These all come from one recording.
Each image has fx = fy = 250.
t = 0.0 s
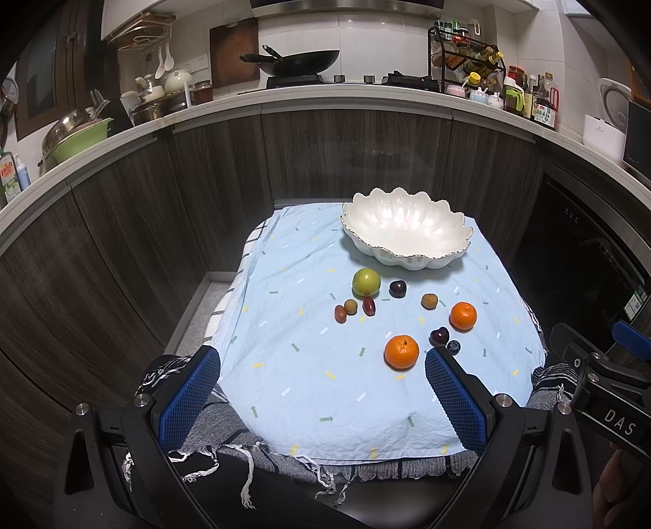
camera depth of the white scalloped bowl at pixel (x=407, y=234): 56.2 centimetres
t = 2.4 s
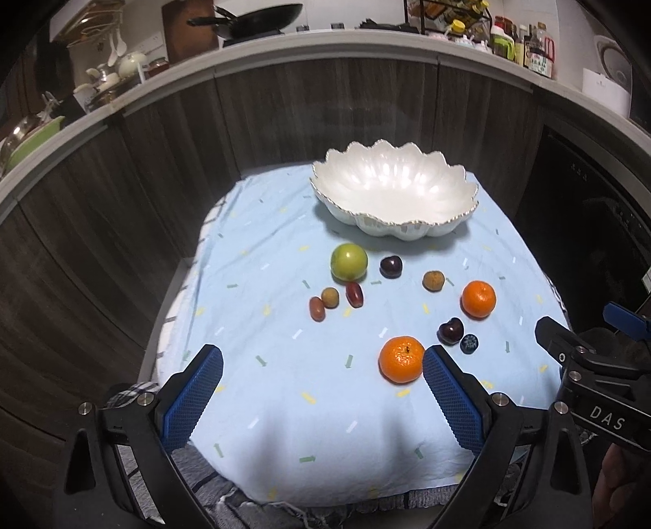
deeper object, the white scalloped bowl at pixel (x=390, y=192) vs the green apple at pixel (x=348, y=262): the white scalloped bowl
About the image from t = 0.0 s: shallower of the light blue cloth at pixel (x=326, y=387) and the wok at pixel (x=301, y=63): the light blue cloth
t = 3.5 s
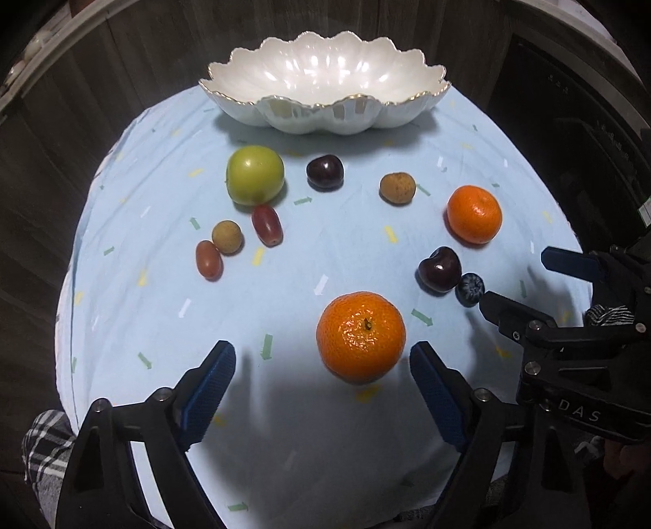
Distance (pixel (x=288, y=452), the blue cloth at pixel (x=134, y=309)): 15.0 centimetres
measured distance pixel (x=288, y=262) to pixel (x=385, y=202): 9.0 centimetres
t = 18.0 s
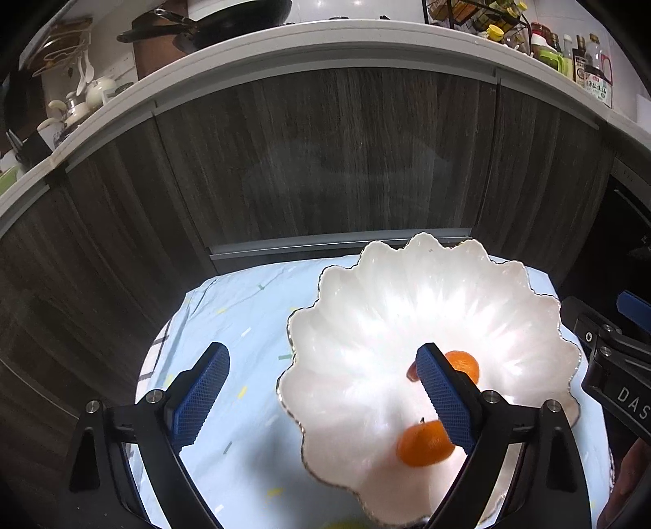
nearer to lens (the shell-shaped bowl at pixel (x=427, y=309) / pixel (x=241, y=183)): the shell-shaped bowl at pixel (x=427, y=309)
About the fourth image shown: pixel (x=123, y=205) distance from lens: 41.9 centimetres
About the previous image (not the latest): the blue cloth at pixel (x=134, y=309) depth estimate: 15.3 centimetres
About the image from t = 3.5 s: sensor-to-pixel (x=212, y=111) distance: 26.1 centimetres
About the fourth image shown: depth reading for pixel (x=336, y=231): 48.7 centimetres
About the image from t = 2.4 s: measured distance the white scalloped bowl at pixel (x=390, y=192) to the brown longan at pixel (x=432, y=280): 23.4 centimetres
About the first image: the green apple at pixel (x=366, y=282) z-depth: 40.1 centimetres
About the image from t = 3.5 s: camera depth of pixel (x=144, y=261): 17.0 centimetres
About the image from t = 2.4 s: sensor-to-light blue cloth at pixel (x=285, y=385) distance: 23.9 centimetres
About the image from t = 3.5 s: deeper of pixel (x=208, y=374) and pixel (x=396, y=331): pixel (x=396, y=331)
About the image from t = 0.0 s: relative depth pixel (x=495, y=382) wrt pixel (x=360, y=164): -46.0 centimetres
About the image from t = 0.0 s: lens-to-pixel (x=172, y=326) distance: 83.3 centimetres
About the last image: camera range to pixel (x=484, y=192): 40.0 centimetres
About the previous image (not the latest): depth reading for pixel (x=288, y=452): 11.7 centimetres
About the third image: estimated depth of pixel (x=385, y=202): 18.9 centimetres
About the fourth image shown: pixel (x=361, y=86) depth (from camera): 29.0 centimetres
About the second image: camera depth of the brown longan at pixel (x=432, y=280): 29.4 centimetres
